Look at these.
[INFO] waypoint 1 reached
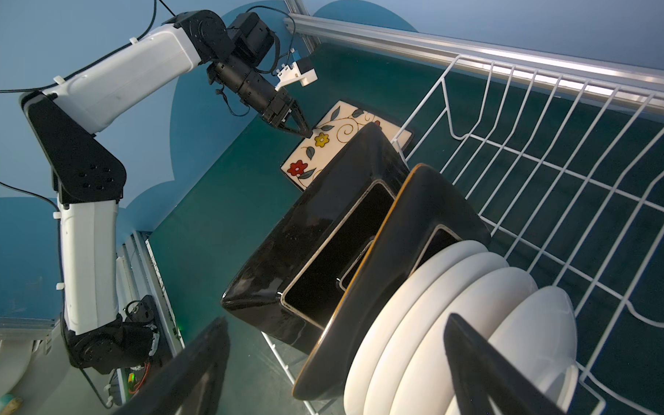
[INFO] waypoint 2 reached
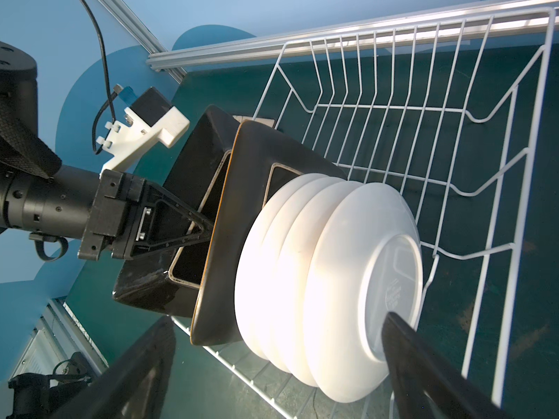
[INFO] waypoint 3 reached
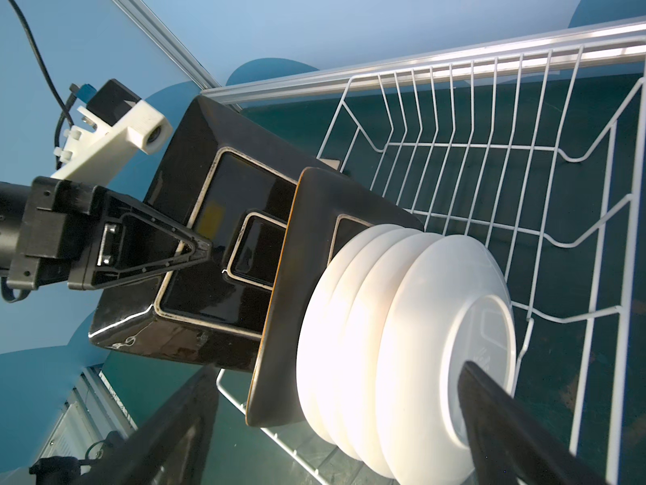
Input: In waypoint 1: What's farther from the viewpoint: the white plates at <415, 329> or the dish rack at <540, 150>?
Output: the dish rack
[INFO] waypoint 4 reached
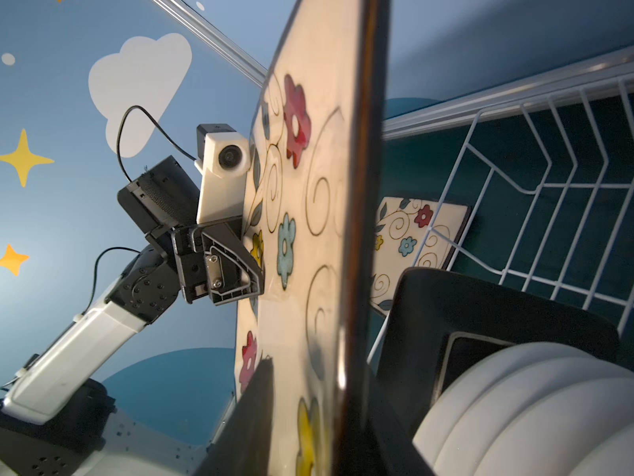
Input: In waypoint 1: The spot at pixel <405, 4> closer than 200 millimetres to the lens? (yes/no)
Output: no
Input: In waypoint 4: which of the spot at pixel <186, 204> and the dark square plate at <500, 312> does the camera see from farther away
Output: the spot at pixel <186, 204>
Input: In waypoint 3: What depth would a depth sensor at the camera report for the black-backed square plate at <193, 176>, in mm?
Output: ~234 millimetres
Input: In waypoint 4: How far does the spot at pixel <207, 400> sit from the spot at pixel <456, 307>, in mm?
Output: ~862 millimetres
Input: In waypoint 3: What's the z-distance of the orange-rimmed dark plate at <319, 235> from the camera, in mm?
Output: ~227 millimetres
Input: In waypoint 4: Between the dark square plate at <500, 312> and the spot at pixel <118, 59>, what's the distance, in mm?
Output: ~821 millimetres
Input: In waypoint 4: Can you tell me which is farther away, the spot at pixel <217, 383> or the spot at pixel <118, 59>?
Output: the spot at pixel <217, 383>
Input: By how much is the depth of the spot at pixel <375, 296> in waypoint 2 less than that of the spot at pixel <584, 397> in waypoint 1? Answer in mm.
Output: 55 millimetres
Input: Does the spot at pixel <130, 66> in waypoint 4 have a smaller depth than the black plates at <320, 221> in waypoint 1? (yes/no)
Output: no
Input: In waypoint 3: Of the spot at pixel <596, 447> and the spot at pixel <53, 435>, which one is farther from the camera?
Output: the spot at pixel <53, 435>
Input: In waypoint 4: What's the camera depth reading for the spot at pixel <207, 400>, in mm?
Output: ~814 millimetres
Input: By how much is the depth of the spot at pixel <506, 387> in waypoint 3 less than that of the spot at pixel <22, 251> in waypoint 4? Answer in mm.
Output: 317 millimetres
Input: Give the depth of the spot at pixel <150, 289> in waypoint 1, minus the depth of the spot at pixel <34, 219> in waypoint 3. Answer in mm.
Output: 409 millimetres
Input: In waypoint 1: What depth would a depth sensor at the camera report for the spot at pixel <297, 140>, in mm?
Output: ~587 millimetres
